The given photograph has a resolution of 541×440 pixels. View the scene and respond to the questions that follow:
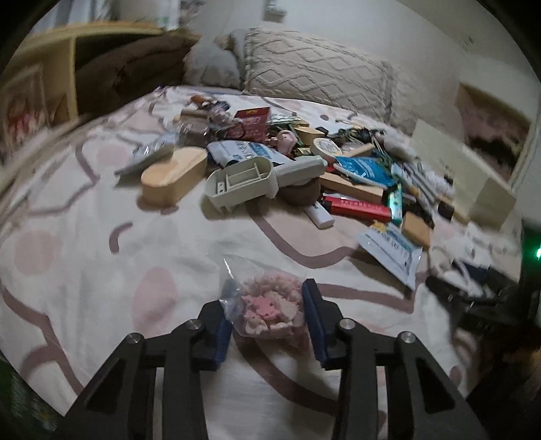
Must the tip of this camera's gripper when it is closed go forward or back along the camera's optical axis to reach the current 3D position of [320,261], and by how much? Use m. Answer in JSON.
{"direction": "forward", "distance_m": 0.028}

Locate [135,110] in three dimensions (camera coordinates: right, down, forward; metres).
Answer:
(-0.274, -0.250, 0.309)

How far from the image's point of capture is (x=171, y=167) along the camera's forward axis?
0.569 feet

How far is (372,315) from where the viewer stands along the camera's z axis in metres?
0.124

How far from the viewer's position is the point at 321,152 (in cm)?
28.5

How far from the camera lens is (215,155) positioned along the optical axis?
199mm

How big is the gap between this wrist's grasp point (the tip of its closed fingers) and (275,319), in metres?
0.038

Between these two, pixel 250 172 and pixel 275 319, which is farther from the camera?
pixel 250 172

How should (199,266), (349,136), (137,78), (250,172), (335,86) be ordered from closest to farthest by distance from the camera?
(199,266), (250,172), (349,136), (137,78), (335,86)

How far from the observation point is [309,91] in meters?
0.708

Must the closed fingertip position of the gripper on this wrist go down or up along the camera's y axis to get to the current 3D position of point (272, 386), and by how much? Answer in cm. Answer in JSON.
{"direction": "down", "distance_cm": 4.7}

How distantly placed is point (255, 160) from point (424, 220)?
24.5 centimetres

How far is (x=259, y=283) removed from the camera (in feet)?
0.346

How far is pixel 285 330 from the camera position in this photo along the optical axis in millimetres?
92

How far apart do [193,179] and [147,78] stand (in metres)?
0.637

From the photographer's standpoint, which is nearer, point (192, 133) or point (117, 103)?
point (192, 133)

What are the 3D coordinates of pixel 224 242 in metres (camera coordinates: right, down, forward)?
(-0.033, 0.008, 0.150)

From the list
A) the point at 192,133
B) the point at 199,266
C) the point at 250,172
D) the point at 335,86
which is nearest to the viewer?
the point at 199,266

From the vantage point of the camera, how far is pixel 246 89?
0.725 meters

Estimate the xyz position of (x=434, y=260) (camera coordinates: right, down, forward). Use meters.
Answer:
(0.183, 0.030, 0.174)

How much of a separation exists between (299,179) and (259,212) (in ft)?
0.152

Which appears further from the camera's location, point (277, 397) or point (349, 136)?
point (349, 136)

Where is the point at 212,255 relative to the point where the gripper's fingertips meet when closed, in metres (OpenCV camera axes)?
(-0.039, -0.019, 0.009)

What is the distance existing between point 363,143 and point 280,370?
439 millimetres

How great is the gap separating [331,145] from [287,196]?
17.3cm

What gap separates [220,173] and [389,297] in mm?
184

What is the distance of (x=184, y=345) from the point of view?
6.4 centimetres
